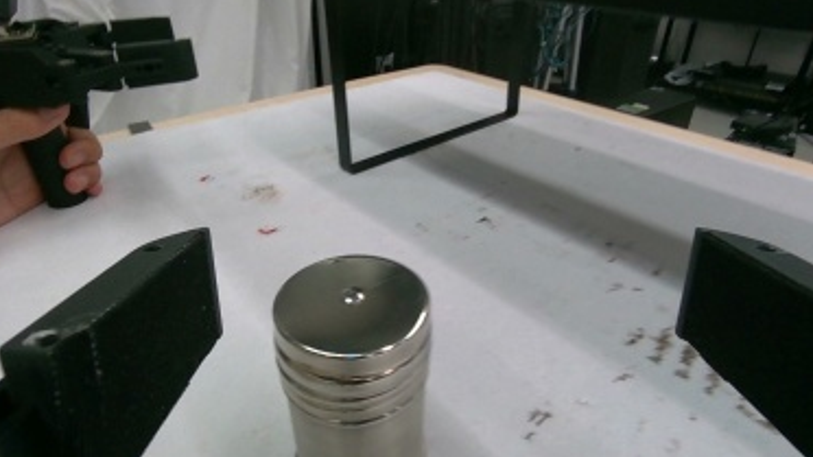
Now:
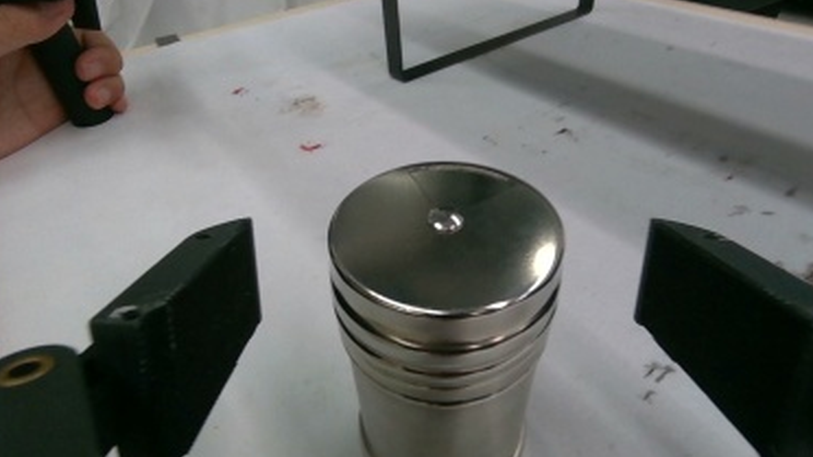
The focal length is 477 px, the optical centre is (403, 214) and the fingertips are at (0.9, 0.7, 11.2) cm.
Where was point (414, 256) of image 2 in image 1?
[331, 320]
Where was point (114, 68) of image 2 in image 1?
[94, 158]
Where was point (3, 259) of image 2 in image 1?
out of view
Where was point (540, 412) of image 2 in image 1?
[444, 450]
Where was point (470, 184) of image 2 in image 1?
[372, 272]
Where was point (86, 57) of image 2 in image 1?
[70, 149]
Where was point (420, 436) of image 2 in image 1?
[335, 453]
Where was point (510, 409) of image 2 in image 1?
[403, 432]
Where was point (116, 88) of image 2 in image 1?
[94, 175]
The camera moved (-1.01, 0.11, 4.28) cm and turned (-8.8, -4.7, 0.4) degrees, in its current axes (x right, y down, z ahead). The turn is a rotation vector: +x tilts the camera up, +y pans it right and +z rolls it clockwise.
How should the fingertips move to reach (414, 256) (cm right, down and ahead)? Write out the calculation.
In image 1: (331, 320)
Lens distortion: small
With the camera's turn undone = (331, 320) rotated by (8.8, 4.7, -0.4) degrees = (372, 245)
Disparity in x = 372 - 414 = -42 px
Pixels from centre = 372 - 403 = -31 px
Depth = (focal length * move right - pixels from centre * move ahead) / disparity = (477 * (-1.01) - (-31) * 4.28) / (-42) = (-481.77 - (-132.68)) / (-42) = -349.09 / (-42) = 8.3 cm
Right of the camera = (x - centre x) * depth / focal length = (414 - 403) * 8.3 / 477 = 0.2 cm
Down from the camera = (y - centre y) * depth / focal length = (256 - 214) * 8.3 / 477 = 0.7 cm
From the fingertips = (right, down, depth) - fingertips = (0.2, 0.7, 8.3) - (0.9, 0.7, 11.2) = (-0.7, 0.0, -2.9) cm
Between the fingers? maybe
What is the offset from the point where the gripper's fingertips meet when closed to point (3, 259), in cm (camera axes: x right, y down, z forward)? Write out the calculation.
In image 1: out of view, so can't triangulate
Depth by eye ≈ 20.2 cm
Right of the camera ≈ -17.2 cm
Down from the camera ≈ 1.9 cm
From the fingertips = (right, down, depth) - fingertips = (-17.2, 1.9, 20.2) - (0.9, 0.7, 11.2) = (-18.1, 1.2, 9.0) cm
Between the fingers? no
